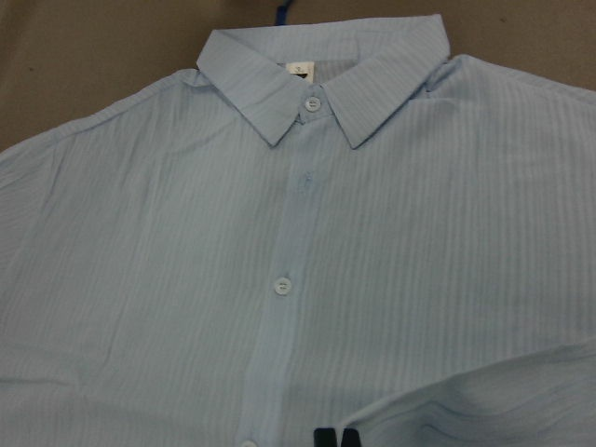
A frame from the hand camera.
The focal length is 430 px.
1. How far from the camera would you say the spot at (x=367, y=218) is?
309 millimetres
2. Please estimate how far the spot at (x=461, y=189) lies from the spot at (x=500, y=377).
123 millimetres
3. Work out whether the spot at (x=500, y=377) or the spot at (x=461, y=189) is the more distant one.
the spot at (x=461, y=189)
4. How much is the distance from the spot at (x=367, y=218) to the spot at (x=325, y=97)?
110 millimetres
